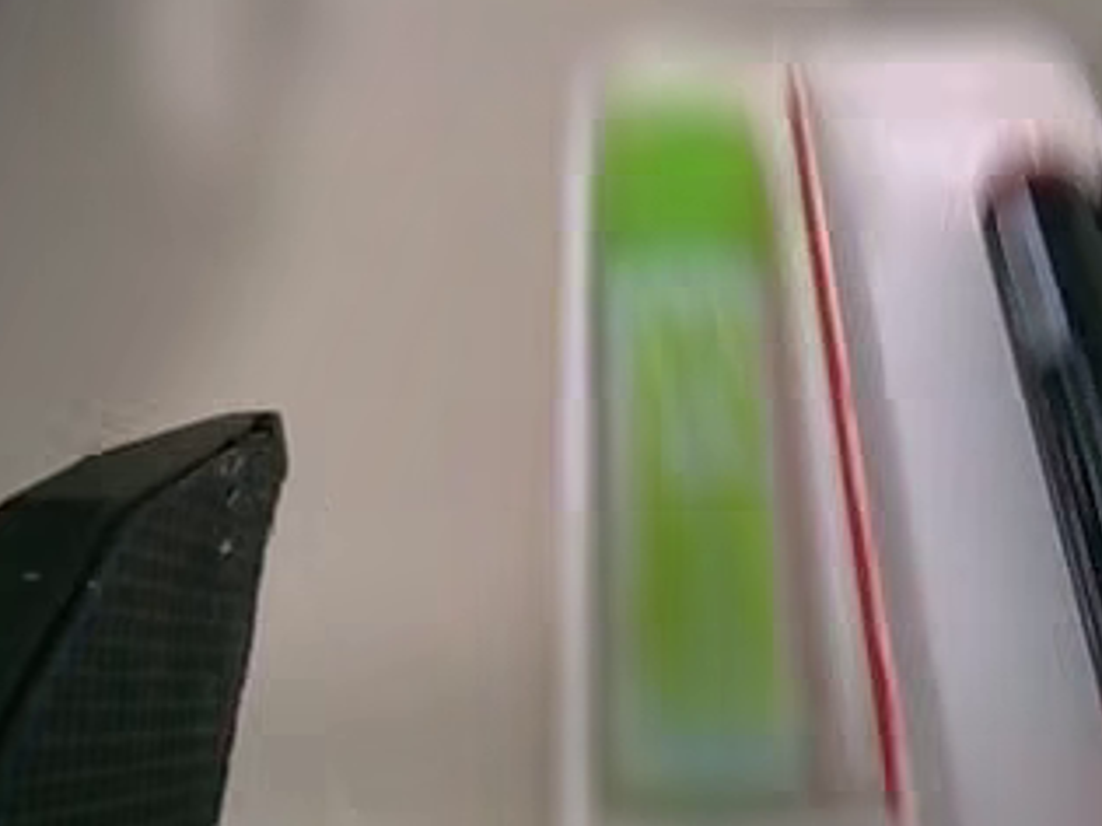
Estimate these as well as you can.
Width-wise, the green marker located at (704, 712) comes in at 2.4 centimetres.
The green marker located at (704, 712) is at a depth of 17.6 centimetres.
